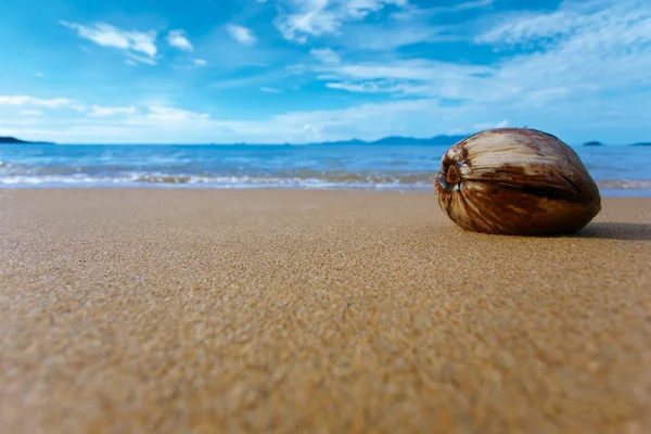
### The coconut shell at pixel (x=517, y=184) is how far from the camera?
a. 0.61 meters
b. 0.92 meters
c. 1.38 meters
a. 0.61 meters

### Is the separation between pixel (x=562, y=180) and the camera under 1.2 meters?
a. No
b. Yes
b. Yes

### Tell me how far into the scene pixel (x=559, y=358) sits, measured from the camera.
a. 1.10 meters
b. 0.55 meters
c. 0.14 meters
d. 0.28 meters
b. 0.55 meters

### Tell me how far into the scene pixel (x=253, y=372) sits, measured from the camera.
a. 0.19 meters
b. 0.32 meters
c. 0.11 meters
d. 0.55 meters
d. 0.55 meters

### From the viewpoint of this shot, is pixel (x=574, y=361) under 0.2 meters away?
a. Yes
b. No
b. No

